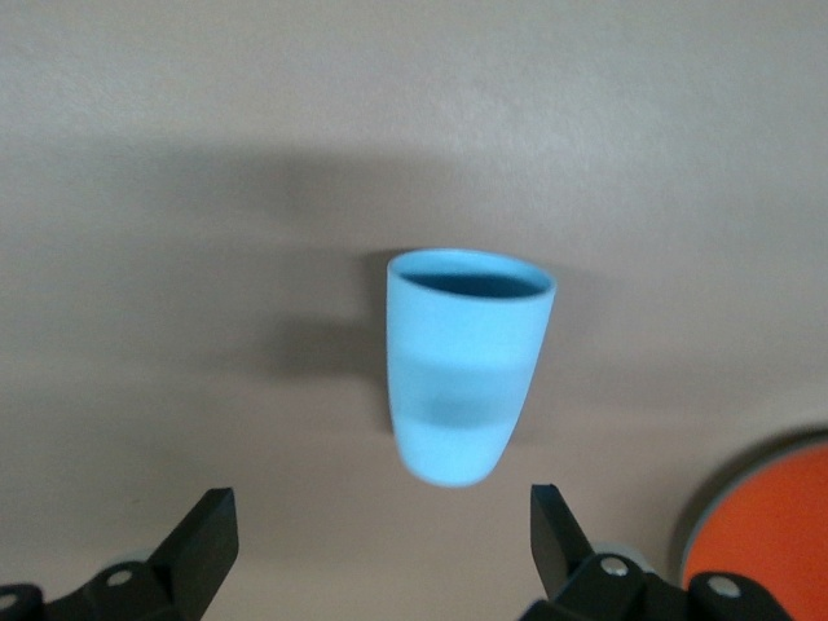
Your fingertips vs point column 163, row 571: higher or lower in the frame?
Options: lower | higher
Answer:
higher
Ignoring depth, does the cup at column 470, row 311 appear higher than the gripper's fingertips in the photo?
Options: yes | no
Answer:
yes
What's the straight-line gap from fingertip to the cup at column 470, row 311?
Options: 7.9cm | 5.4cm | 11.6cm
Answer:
7.9cm
